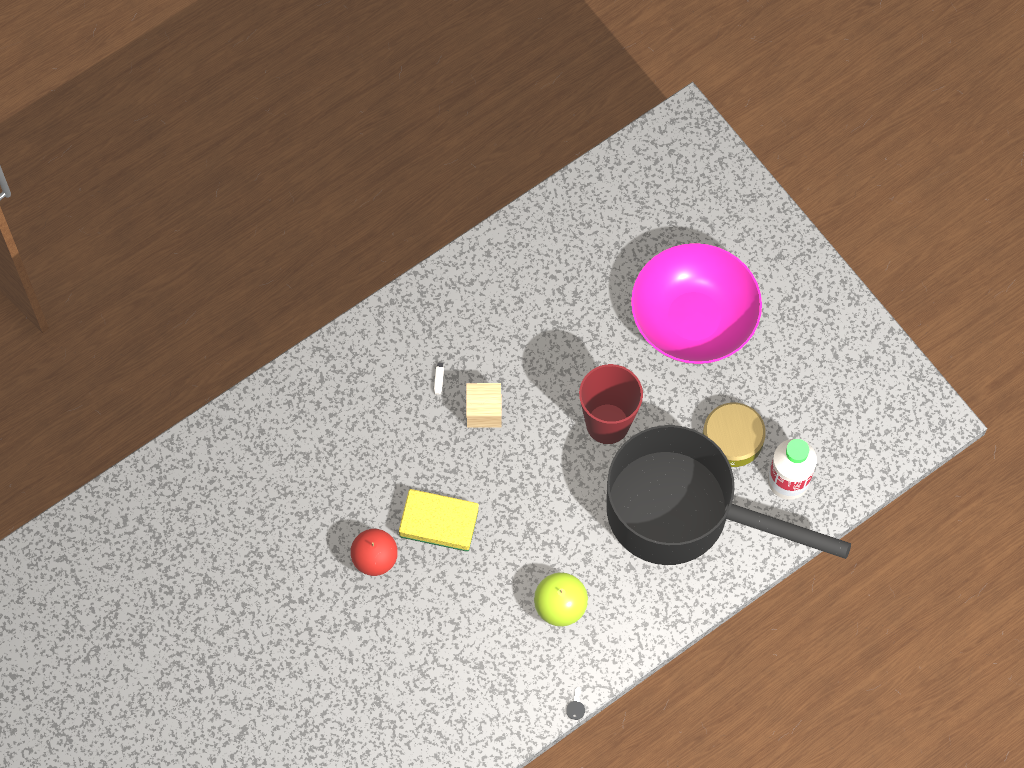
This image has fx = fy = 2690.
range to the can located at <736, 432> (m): 3.68
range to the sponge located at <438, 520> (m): 3.64
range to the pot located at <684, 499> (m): 3.68
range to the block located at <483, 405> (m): 3.68
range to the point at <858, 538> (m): 4.50
